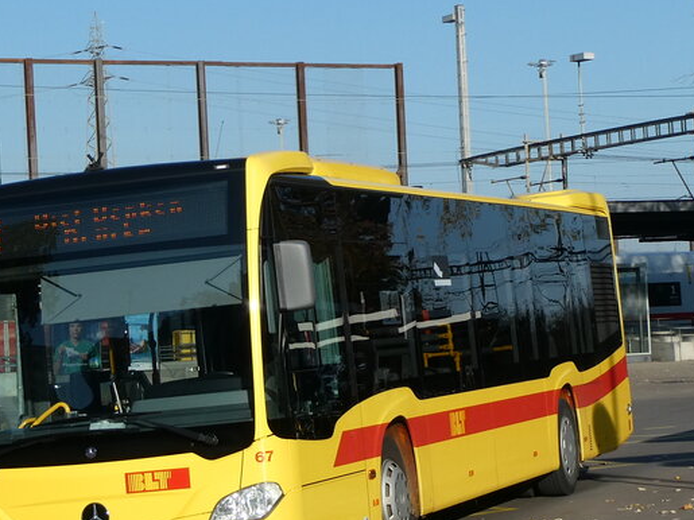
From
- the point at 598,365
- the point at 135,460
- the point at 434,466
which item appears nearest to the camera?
the point at 135,460

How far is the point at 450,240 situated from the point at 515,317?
62.1 inches

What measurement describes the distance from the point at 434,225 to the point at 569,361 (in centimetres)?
377

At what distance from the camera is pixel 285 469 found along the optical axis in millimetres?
11683

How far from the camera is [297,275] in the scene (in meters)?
11.5

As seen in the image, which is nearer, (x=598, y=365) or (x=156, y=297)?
(x=156, y=297)

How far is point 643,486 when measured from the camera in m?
18.2

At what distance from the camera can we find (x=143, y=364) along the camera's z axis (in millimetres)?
11828

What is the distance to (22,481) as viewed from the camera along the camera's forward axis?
1188cm

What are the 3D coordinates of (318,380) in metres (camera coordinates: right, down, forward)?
(-0.19, 0.80, 12.39)

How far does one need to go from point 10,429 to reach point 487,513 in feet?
20.0

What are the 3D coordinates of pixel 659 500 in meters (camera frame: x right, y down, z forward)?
(2.78, 2.14, 16.82)

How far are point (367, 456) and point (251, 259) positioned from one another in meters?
1.90

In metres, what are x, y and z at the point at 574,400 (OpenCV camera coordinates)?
(2.25, 1.39, 18.62)

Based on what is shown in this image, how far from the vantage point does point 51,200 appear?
12200 mm

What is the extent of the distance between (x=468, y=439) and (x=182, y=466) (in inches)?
161

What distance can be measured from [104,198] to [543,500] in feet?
23.1

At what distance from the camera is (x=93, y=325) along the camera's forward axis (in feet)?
38.9

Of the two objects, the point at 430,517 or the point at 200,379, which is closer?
the point at 200,379

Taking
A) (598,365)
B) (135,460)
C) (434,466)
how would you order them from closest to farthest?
(135,460) < (434,466) < (598,365)

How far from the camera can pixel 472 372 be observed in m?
15.5

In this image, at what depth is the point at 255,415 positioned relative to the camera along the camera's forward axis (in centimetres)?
1165
